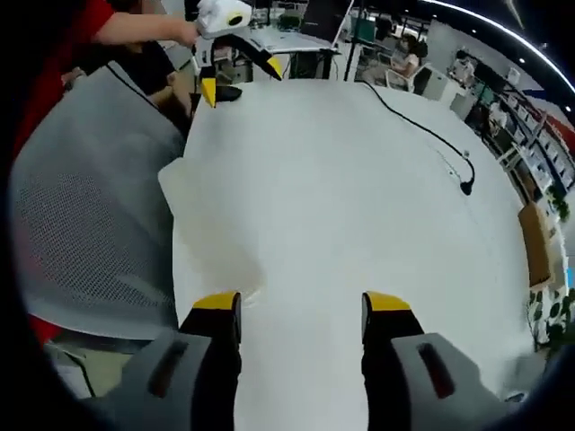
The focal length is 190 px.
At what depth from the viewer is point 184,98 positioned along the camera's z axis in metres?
0.677

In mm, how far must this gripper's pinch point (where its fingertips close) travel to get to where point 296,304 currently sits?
88

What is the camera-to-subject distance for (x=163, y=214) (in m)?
0.246

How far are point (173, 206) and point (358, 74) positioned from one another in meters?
2.435

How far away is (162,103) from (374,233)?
3.200 feet

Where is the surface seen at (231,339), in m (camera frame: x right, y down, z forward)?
(-0.029, 0.057, 0.065)

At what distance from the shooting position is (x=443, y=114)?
0.586 m

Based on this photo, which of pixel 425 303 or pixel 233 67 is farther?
pixel 233 67

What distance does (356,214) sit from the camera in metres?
0.266

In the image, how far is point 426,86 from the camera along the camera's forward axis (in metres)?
2.370

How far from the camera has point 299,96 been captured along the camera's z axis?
45.7cm

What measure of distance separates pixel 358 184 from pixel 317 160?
8.0 centimetres

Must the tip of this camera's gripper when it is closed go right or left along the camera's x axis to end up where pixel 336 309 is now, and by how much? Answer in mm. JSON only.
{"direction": "right", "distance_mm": 34}

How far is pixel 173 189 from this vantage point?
0.842 feet

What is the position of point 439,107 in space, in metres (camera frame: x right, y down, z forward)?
(0.705, -0.508, 0.638)

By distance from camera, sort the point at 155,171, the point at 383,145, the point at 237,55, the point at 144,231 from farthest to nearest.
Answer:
the point at 237,55 → the point at 383,145 → the point at 155,171 → the point at 144,231

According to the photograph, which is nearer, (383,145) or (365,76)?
(383,145)

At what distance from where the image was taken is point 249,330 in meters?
0.176

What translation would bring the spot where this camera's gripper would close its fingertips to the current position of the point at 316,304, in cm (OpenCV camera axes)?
(1.1, 5.4, 7.1)

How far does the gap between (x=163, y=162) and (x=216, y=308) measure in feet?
1.007

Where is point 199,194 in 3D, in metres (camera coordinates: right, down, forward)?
(-0.151, -0.024, 0.264)

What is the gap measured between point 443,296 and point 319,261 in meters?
0.209

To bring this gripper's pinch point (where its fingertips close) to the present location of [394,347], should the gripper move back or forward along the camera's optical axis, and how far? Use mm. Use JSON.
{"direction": "back", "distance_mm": 77}

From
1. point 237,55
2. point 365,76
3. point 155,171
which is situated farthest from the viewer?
point 237,55

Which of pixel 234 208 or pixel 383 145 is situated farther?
pixel 383 145

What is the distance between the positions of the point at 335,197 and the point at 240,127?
0.818 ft

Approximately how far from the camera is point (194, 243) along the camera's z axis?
0.222 metres
